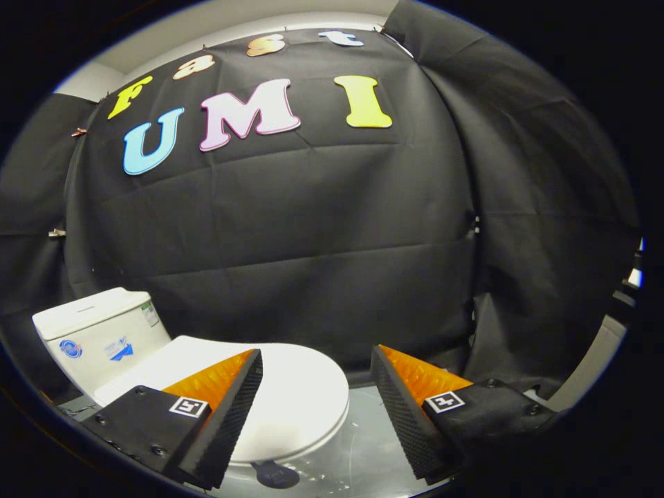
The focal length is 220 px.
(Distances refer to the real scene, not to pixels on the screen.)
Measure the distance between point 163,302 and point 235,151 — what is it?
70.6 centimetres

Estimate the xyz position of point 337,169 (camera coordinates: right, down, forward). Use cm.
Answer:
(1.9, -27.7, 63.6)

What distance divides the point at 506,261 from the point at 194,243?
1.043 m

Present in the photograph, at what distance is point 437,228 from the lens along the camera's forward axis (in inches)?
26.54

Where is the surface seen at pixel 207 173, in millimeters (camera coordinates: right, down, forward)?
(-408, -289, 614)

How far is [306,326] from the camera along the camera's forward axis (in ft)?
2.318

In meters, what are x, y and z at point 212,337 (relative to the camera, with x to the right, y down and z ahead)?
(-0.448, 0.386, 0.695)

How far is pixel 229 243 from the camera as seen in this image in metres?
0.655

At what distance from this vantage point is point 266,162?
2.042ft

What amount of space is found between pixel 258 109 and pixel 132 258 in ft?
2.693

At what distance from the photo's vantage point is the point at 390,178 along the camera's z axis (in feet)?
2.121

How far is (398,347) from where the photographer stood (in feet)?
2.421

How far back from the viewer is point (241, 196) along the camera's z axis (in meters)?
0.634

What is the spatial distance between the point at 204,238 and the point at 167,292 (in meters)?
0.310

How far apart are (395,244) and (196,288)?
69.7 cm

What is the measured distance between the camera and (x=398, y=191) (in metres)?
0.654

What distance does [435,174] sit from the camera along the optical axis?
2.116 ft

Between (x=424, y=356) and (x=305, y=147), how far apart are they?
0.987 metres
